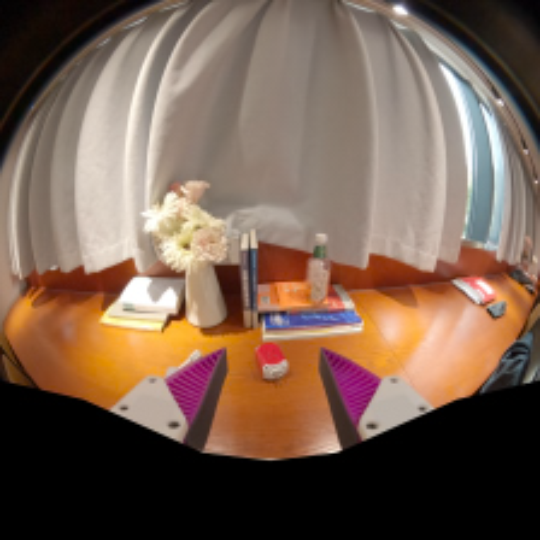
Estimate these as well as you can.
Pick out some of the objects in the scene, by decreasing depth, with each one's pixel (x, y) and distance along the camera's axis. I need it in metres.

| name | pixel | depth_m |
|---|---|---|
| orange book | [290, 295] | 0.643 |
| white book | [157, 295] | 0.601 |
| blue book | [283, 319] | 0.583 |
| white book | [116, 312] | 0.565 |
| white flower vase | [206, 307] | 0.562 |
| clear plastic bottle | [319, 266] | 0.561 |
| white book | [304, 333] | 0.548 |
| yellow book | [107, 319] | 0.539 |
| flower bouquet | [186, 237] | 0.443 |
| red and white object | [273, 365] | 0.406 |

